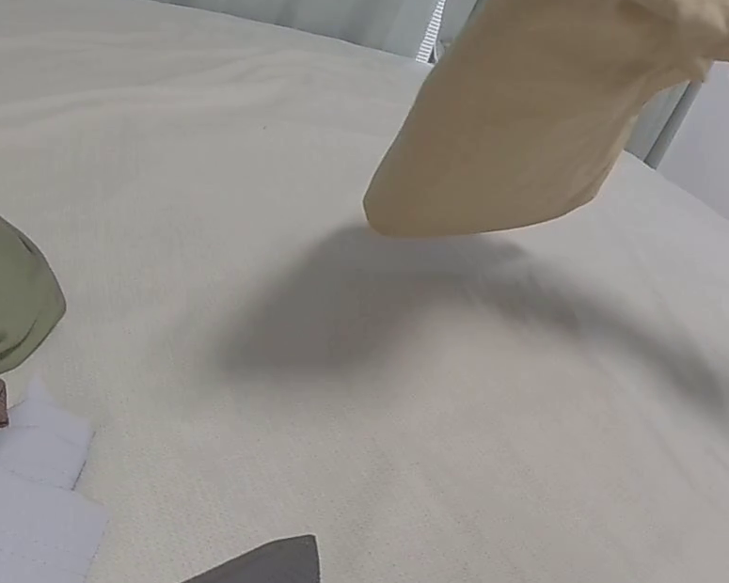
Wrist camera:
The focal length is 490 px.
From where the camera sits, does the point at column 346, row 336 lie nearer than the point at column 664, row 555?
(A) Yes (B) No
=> B
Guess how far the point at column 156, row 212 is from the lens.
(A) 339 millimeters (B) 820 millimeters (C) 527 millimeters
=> A
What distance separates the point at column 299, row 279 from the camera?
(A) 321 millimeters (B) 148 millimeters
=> A
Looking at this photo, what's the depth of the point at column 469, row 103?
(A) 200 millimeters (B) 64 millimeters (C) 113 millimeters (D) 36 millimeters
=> A
